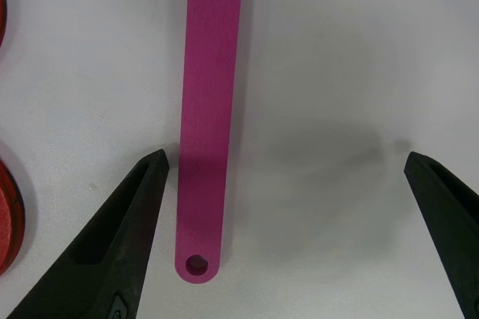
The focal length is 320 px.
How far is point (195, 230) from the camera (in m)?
0.13
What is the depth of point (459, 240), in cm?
8.8
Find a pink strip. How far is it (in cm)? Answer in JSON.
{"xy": [218, 15], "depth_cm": 11.0}
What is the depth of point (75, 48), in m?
0.12
